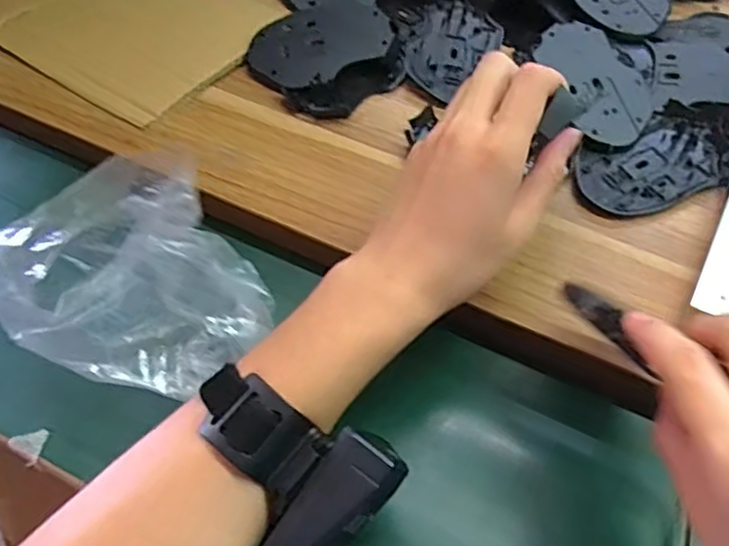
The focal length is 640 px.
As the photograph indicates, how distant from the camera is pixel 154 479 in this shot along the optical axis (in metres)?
0.303

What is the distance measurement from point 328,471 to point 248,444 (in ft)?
0.126

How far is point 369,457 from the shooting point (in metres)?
0.294

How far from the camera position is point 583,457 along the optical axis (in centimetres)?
35.6

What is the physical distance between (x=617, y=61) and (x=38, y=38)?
0.461 meters

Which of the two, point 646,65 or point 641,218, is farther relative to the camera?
point 646,65

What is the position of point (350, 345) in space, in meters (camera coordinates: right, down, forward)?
(-0.006, 0.035, 0.315)

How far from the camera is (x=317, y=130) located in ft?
1.591

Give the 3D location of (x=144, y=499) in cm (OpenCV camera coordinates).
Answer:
(-9.6, 10.0, 30.1)

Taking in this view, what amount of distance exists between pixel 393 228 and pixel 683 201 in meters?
0.224

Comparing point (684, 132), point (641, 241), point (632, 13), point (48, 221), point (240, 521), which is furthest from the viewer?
point (632, 13)

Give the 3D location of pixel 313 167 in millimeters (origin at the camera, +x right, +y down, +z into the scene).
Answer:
(-35, -75, 464)

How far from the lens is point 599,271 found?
391 millimetres

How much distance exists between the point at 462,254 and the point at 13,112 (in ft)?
1.203

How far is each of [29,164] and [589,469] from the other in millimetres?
433

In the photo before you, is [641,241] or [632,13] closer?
[641,241]

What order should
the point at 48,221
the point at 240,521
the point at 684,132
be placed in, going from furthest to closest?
the point at 684,132
the point at 48,221
the point at 240,521

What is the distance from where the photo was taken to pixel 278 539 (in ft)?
0.988

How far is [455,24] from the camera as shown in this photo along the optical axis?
1.730 feet

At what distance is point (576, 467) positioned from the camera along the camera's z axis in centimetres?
35.4

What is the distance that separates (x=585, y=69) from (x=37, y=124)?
40.3 centimetres

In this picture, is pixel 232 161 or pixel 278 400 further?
pixel 232 161

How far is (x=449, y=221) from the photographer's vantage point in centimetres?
31.6
